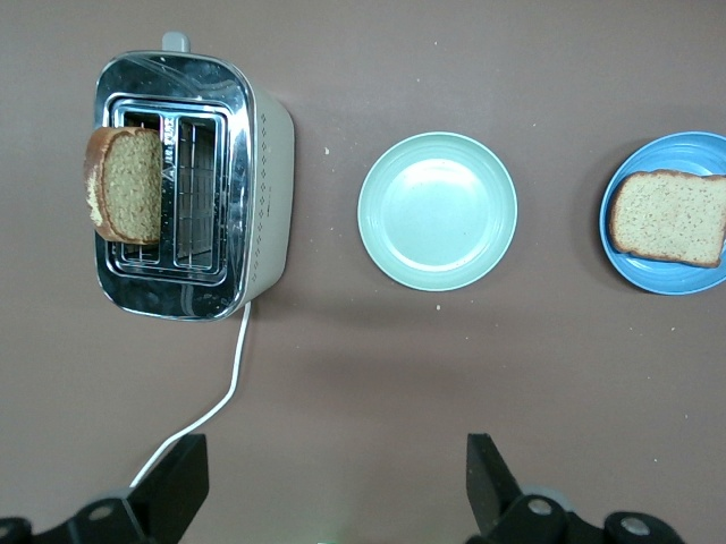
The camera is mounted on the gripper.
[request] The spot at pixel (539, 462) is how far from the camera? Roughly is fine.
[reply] 0.62 metres
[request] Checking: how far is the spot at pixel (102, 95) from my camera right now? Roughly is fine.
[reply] 0.39 metres
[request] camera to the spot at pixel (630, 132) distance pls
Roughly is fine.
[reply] 0.54 metres
